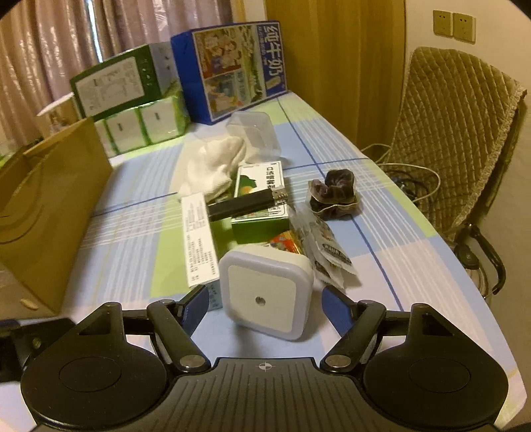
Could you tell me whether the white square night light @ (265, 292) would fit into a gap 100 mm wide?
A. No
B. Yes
B.
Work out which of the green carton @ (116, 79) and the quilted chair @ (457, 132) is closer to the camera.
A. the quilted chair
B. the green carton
B.
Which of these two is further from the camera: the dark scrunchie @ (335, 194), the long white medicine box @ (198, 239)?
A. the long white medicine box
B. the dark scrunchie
B.
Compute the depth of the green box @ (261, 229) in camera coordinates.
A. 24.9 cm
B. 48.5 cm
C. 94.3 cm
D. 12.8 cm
A.
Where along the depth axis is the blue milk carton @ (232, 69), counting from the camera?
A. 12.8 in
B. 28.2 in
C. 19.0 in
C.
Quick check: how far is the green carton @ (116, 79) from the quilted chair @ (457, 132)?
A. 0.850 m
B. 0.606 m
A.
